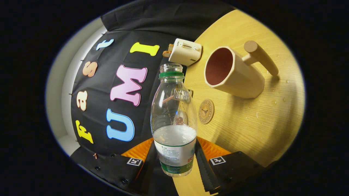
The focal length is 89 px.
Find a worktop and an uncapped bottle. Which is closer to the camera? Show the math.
Worktop: at (245, 122), depth: about 15.2 cm
Uncapped bottle: at (174, 122), depth: about 9.3 cm
Compare the depths: 9.3 < 15.2
Answer: uncapped bottle
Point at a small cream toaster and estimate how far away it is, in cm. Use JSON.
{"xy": [184, 51], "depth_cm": 38.4}
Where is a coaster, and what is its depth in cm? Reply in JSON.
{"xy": [206, 111], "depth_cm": 31.5}
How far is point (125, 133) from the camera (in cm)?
62.6
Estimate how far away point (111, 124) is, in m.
0.602
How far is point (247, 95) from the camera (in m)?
0.146
